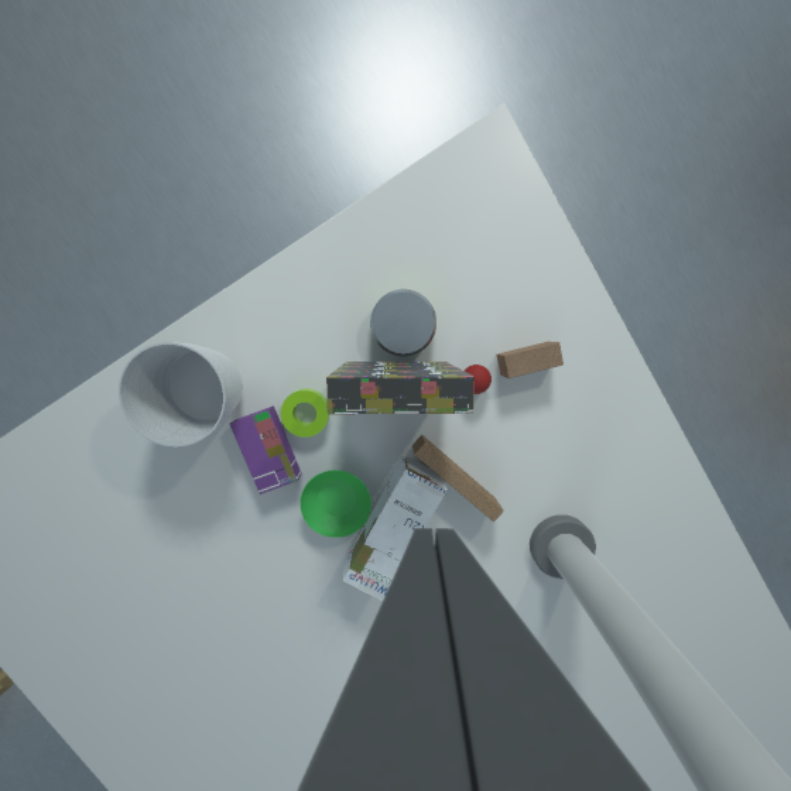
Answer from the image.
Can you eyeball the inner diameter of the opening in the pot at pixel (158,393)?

11.6cm

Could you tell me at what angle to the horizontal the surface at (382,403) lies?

0 deg

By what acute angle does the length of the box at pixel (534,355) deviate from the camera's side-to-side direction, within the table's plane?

14 deg

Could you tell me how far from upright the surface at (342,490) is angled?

89 deg

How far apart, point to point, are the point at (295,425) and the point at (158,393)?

17.9cm

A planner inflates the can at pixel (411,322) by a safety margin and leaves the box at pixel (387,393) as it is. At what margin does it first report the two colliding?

0.9cm

